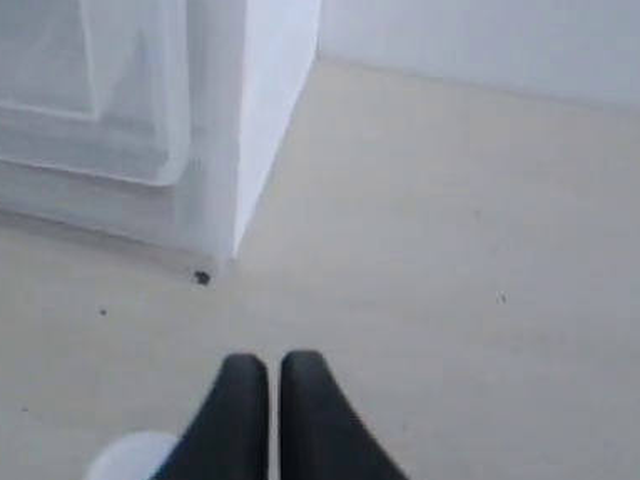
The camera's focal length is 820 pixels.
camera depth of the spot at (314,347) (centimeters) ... 37.6
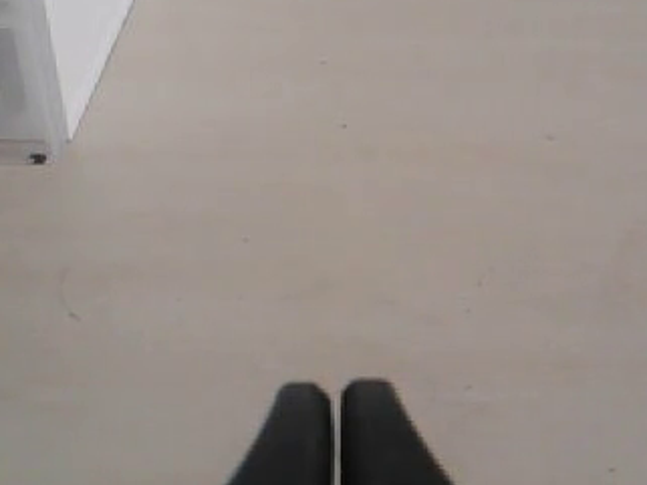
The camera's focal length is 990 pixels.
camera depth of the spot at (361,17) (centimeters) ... 59.4
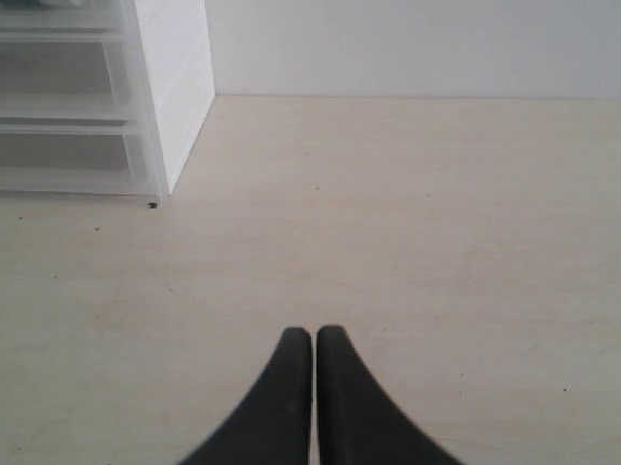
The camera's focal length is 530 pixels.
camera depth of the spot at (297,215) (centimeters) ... 46.3
